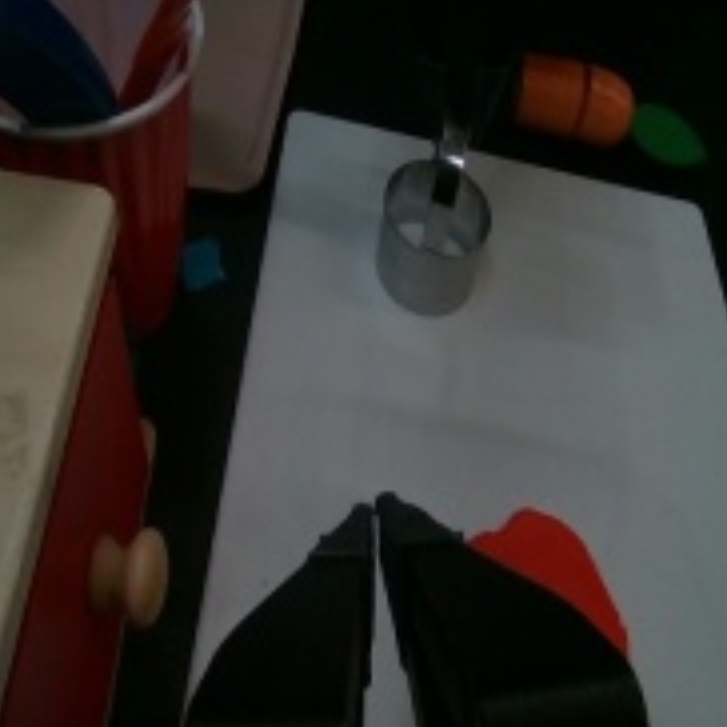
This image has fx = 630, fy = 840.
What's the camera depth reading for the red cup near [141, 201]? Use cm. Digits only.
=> 23.6
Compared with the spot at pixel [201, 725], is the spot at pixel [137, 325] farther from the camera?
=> Yes
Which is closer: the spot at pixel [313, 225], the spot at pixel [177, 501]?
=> spot at pixel [177, 501]
